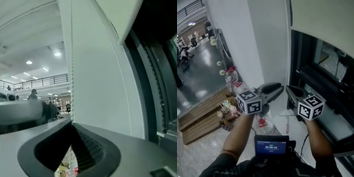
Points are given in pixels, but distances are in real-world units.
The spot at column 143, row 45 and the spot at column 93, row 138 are 32 centimeters apart.
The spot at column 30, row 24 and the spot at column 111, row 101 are 191 centimeters apart.
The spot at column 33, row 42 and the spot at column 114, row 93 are 202 centimeters apart.
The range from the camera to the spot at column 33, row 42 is 146 centimeters.
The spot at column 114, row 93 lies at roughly 30 centimeters from the camera.
